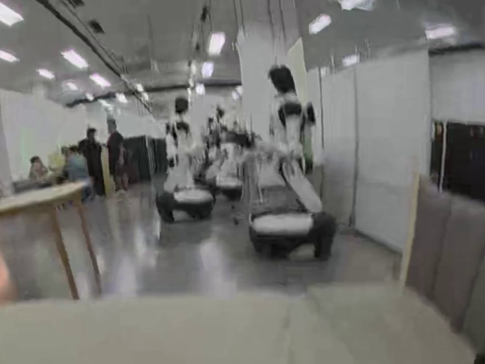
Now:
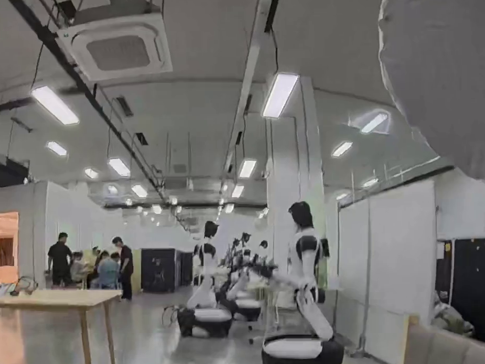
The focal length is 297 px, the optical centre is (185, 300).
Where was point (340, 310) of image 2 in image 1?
[327, 187]
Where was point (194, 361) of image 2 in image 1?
[178, 246]
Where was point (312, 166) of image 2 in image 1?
[288, 35]
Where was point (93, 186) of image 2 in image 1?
[50, 86]
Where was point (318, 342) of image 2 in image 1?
[308, 216]
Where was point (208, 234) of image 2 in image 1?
[179, 110]
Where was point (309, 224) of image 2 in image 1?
[291, 89]
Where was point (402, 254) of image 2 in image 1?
[394, 127]
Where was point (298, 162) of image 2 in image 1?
[272, 32]
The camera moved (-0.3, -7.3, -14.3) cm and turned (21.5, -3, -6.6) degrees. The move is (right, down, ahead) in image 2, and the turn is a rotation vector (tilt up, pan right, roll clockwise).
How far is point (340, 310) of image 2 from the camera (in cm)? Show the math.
Same point in image 1: (327, 187)
Lens distortion: too large to triangulate
Depth by eye ≈ 349.1 cm
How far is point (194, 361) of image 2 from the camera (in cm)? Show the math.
Same point in image 1: (178, 246)
Lens distortion: small
Without the rotation = (178, 246) rotated by (-21.5, 3, 6.6) degrees = (193, 359)
Parallax in y = 359 - 361 = -2 px, too small to triangulate
Depth by eye ≈ 296.8 cm
